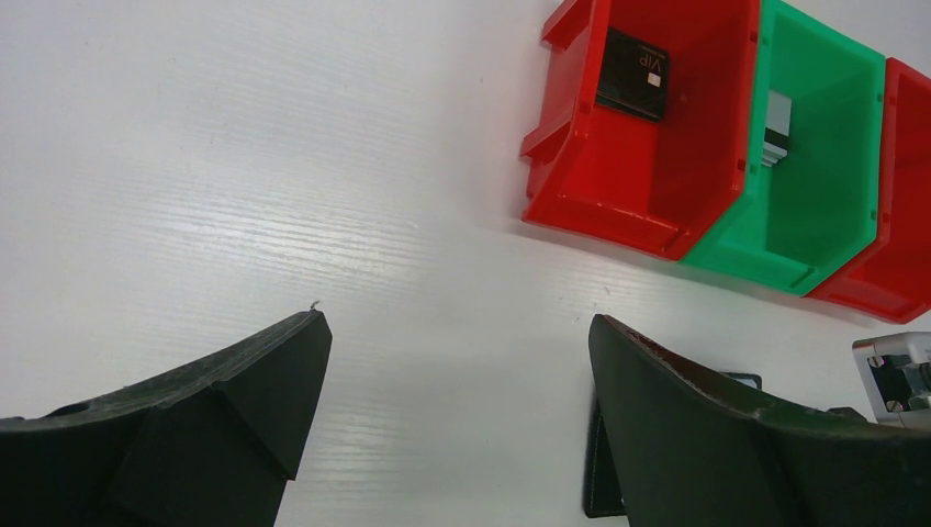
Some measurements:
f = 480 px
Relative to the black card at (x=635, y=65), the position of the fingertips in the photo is lower.
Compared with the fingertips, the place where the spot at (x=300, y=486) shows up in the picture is lower.
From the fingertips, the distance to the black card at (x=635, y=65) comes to 29.5 cm.
